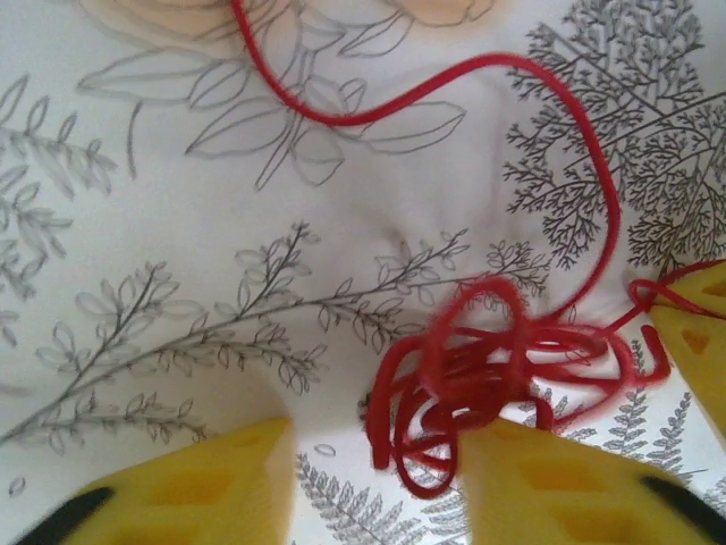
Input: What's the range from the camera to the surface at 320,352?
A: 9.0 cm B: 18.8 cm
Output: A
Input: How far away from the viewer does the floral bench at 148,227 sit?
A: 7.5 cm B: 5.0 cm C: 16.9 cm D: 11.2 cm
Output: A
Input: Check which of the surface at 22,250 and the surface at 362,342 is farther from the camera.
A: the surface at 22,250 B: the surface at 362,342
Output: B
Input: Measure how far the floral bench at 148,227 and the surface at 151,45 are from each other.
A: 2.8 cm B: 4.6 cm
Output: A
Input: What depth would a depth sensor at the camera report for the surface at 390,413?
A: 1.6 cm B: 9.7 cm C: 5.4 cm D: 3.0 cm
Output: B
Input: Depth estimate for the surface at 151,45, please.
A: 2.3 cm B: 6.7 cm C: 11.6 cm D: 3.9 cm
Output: B
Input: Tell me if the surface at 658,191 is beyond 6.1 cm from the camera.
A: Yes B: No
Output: A
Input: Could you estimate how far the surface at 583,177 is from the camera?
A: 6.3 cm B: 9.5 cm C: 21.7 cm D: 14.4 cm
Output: B
